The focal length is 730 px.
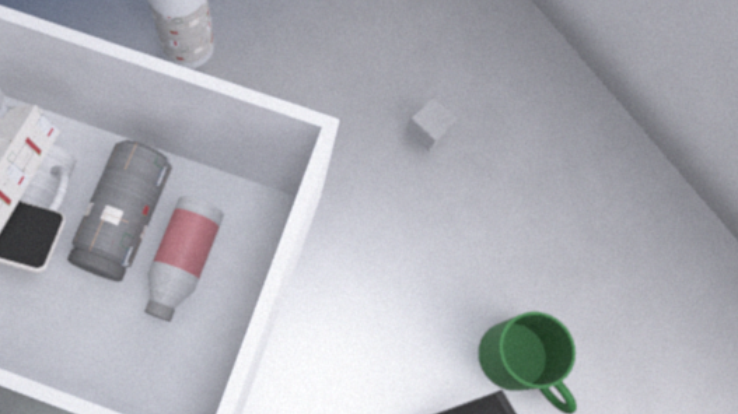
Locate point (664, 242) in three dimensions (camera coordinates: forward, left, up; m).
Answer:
(0.875, -0.332, -0.042)

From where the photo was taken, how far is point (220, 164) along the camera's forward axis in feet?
2.63

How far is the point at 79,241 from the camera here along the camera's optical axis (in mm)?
719

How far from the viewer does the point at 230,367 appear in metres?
0.76

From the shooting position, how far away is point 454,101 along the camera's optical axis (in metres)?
0.89

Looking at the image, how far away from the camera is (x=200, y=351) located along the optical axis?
76.4cm

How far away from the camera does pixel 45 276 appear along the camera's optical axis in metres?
0.76

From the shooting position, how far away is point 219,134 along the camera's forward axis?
0.72 m

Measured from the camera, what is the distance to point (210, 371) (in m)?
0.76

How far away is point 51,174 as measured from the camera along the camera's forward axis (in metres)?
0.74
